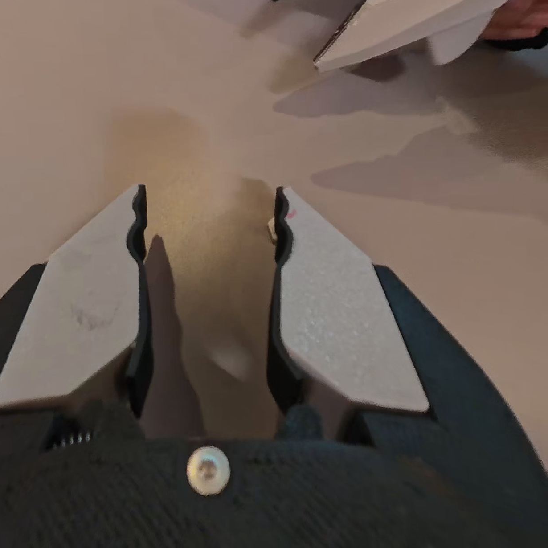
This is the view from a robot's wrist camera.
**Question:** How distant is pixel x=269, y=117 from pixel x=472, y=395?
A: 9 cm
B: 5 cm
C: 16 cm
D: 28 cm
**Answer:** C

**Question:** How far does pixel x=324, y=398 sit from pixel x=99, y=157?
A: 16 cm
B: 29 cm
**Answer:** A

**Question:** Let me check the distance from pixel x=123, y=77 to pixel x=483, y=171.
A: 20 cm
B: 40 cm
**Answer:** A

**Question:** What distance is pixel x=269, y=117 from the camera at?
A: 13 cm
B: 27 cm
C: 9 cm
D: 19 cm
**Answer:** D

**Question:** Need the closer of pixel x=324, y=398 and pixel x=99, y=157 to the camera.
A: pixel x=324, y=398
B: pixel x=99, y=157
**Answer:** A

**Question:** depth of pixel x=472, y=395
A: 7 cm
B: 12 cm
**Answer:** A

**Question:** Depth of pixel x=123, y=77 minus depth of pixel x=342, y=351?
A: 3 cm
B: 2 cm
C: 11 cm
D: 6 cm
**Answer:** C

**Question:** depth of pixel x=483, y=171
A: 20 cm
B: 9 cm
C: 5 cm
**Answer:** A

